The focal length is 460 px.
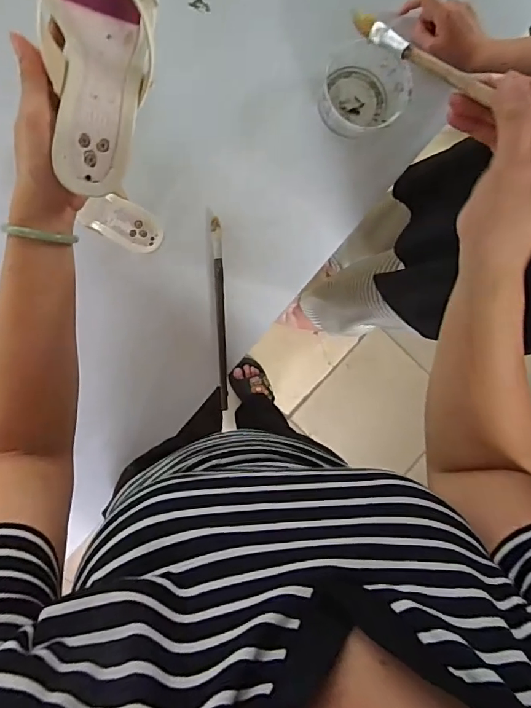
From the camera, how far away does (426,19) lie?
621mm

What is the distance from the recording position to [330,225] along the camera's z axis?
670 millimetres

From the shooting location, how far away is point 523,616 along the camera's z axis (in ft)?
0.878

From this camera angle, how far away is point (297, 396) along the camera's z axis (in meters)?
1.498

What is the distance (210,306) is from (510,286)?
1.313 feet

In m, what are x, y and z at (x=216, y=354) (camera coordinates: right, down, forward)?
(-0.073, -0.003, 0.666)

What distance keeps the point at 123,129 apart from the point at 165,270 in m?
0.305

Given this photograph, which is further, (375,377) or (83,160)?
(375,377)

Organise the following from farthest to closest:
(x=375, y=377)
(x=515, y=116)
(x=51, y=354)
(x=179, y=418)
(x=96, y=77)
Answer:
(x=375, y=377), (x=179, y=418), (x=51, y=354), (x=96, y=77), (x=515, y=116)

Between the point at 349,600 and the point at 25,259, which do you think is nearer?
the point at 349,600

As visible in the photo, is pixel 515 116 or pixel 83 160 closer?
pixel 515 116

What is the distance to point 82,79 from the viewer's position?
318 millimetres

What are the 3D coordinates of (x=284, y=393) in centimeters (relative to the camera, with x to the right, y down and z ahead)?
(5.3, 11.3, 149.7)

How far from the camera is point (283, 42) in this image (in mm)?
649

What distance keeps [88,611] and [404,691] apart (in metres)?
0.154

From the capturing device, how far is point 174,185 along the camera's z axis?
2.066 ft

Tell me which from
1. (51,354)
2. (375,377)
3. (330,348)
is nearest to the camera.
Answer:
(51,354)

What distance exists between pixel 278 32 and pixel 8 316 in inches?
23.00

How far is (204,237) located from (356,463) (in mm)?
1316

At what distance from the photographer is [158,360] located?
65.8 centimetres

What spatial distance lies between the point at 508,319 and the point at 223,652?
29.0cm

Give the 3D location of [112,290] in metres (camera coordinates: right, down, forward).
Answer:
(-0.214, -0.091, 0.620)

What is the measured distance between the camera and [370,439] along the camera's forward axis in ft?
5.503
